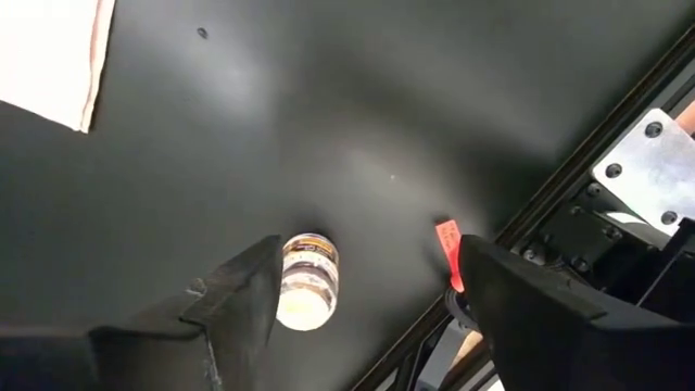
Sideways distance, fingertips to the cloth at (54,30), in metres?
0.171 left

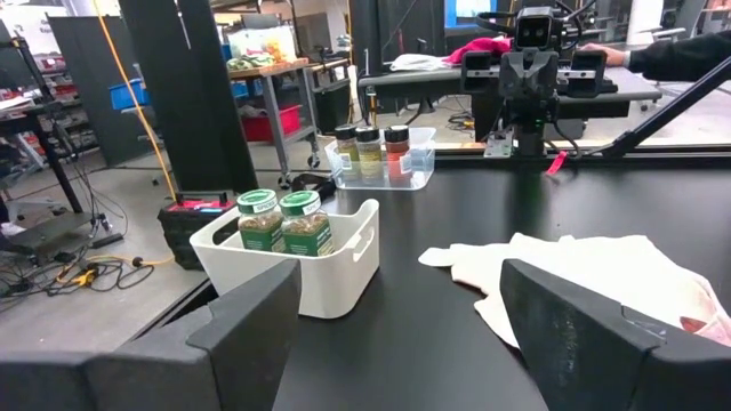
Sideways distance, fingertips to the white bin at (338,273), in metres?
0.040 left

